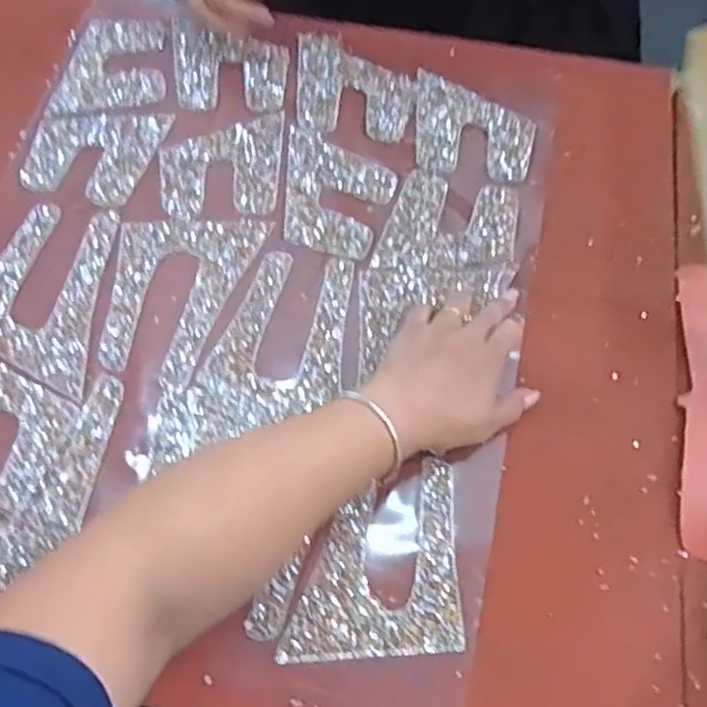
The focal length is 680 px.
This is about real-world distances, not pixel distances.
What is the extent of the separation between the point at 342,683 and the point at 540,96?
20.06 inches

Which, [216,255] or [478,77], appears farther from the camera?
[478,77]

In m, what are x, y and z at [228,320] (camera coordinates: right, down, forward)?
(-0.097, -0.025, 0.521)

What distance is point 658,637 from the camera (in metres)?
0.45

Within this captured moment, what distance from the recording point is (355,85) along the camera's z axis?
63.0 centimetres

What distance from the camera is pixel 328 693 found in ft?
1.36

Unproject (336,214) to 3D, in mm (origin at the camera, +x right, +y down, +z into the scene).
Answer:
(-16, -111, 567)

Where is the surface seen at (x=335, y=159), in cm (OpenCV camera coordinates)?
(-1.7, -16.2, 59.1)

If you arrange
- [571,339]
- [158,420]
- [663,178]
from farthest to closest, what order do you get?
[663,178]
[571,339]
[158,420]

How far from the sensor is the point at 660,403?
1.708 ft

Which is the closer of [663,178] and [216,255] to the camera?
[216,255]

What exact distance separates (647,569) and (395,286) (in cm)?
26.9

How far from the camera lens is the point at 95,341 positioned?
499 millimetres

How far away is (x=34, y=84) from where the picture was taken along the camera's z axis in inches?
25.09

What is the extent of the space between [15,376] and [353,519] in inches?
10.61

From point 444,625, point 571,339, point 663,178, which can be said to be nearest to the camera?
point 444,625

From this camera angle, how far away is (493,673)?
43.0 centimetres

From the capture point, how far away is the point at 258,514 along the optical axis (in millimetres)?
319

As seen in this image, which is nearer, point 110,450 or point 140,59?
point 110,450

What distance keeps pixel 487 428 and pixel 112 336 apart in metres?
0.28

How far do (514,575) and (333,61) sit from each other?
0.47m

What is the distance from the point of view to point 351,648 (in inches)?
16.79

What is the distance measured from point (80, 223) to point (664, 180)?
1.568 feet
